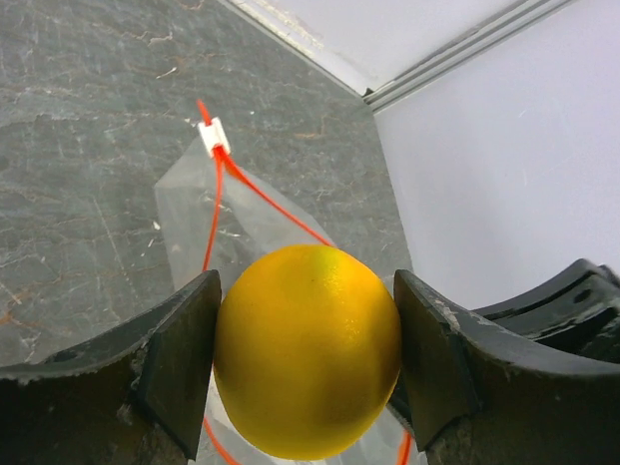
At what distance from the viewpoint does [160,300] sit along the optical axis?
0.32 meters

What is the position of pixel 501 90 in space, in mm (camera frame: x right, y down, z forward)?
(349, -259, 699)

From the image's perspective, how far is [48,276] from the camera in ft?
0.85

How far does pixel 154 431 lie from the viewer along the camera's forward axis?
0.08 m

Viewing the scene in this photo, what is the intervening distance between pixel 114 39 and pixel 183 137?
0.348 feet

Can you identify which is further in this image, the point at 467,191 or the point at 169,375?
the point at 467,191

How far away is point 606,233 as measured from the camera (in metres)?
0.58

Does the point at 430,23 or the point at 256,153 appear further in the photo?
the point at 430,23

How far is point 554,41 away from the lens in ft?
2.15

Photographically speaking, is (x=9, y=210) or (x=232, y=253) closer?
(x=9, y=210)

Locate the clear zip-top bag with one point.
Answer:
[188, 206]

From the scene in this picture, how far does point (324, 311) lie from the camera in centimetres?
10.9

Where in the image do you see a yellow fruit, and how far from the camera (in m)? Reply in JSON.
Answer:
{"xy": [308, 350], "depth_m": 0.105}

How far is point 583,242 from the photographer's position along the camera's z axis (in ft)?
1.96

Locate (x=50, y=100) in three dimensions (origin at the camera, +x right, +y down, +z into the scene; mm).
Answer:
(-200, -102, 298)

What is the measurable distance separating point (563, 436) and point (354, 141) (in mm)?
682

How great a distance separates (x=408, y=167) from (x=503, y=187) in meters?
0.19

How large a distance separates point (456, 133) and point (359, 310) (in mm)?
716

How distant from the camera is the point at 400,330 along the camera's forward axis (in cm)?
13.2
